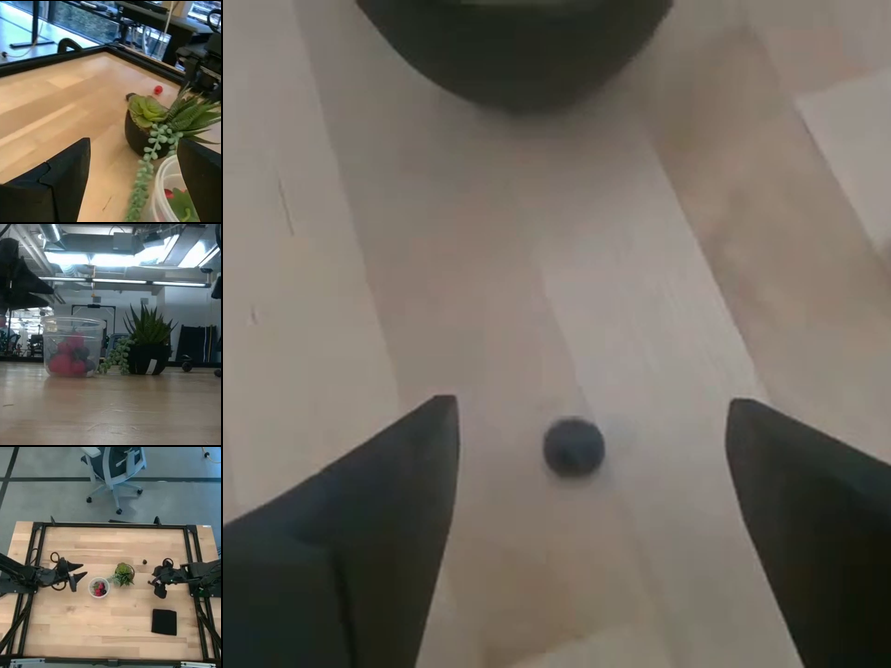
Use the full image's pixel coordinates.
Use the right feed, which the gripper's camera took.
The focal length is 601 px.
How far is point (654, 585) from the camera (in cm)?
14.5
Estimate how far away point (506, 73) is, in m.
0.15
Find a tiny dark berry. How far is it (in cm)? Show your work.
Position in the image: (574, 446)
Opposite edges: (542, 447), (604, 447)
Span in the image = 604 - 542 = 62 px
True span ≈ 1.6 cm
Distance from the camera = focal length * true span / span in the image = 601 * 1.6 / 62 = 15.5 cm
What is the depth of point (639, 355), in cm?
16.3
